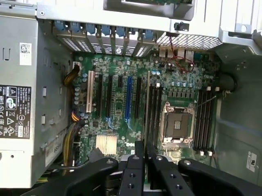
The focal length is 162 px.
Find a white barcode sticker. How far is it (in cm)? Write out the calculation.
Location: (25, 53)
Opposite edges: (25, 43), (25, 65)
Span in the image = 65 - 43 = 22 px
Actual span: about 2.6 cm
Distance from the camera = focal length * actual span / span in the image = 162 * 2.6 / 22 = 19.1 cm
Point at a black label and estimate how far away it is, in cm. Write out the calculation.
Location: (15, 112)
Opposite edges: (14, 138), (15, 86)
Span in the image = sqrt((15 - 14)^2 + (138 - 86)^2) = 52 px
Actual span: about 6.4 cm
Distance from the camera = focal length * actual span / span in the image = 162 * 6.4 / 52 = 19.9 cm
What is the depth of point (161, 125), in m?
0.363
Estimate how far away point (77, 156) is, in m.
0.348
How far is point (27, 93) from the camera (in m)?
0.193
